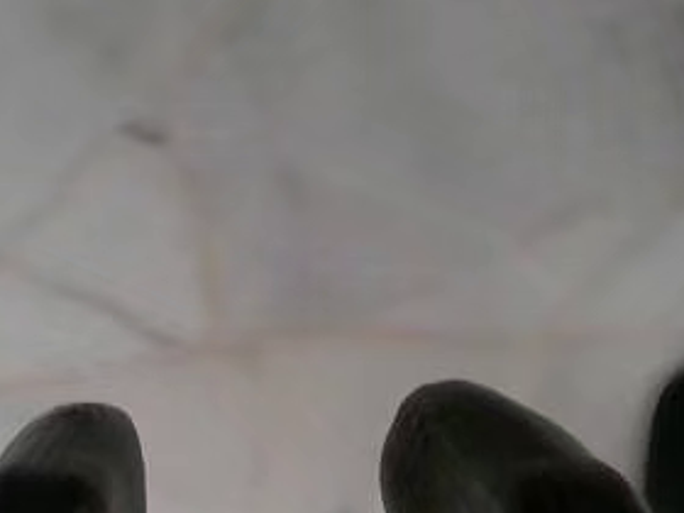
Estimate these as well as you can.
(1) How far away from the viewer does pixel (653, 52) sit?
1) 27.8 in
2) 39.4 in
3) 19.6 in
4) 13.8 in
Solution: 1)
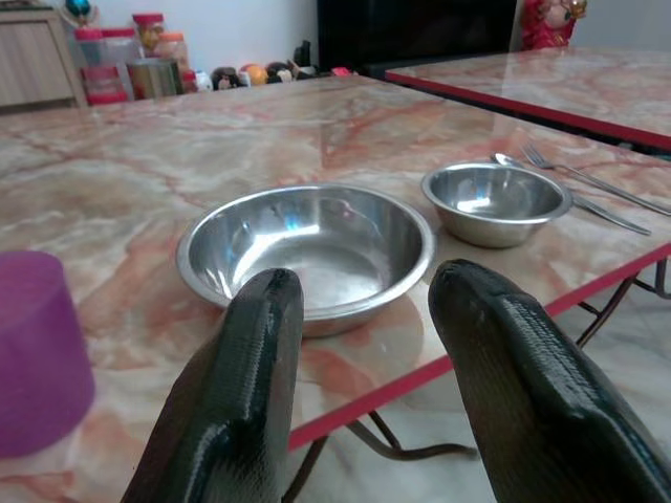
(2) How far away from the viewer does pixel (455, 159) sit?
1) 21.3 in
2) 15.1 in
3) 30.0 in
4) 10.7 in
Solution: 1)
